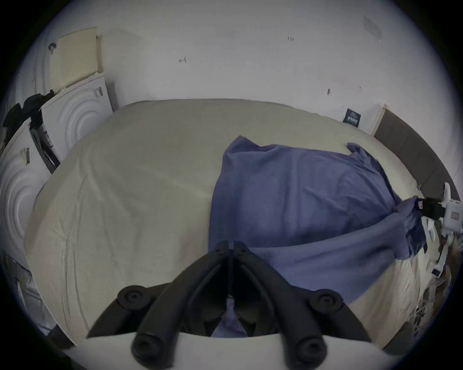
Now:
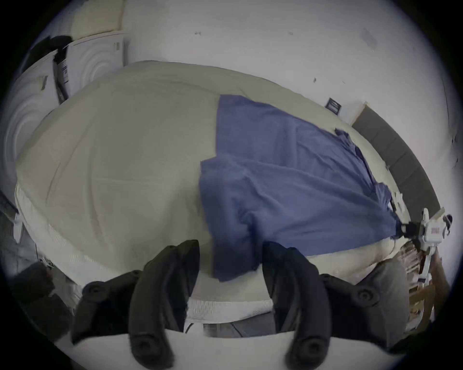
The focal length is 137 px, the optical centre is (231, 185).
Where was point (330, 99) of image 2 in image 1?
[348, 110]
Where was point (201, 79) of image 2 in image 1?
[176, 147]
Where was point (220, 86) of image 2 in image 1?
[200, 160]
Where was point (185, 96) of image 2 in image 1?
[144, 214]
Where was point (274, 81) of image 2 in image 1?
[282, 102]
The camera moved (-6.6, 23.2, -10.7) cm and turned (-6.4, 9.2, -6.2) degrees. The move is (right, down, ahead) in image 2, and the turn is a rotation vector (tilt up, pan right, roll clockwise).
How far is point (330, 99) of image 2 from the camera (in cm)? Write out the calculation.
In image 1: (348, 110)
Lens distortion: too large to triangulate
Depth by eye ≈ 88.8 cm
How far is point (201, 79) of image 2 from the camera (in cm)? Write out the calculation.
In image 1: (176, 147)
Lens distortion: too large to triangulate
Depth by eye ≈ 38.8 cm
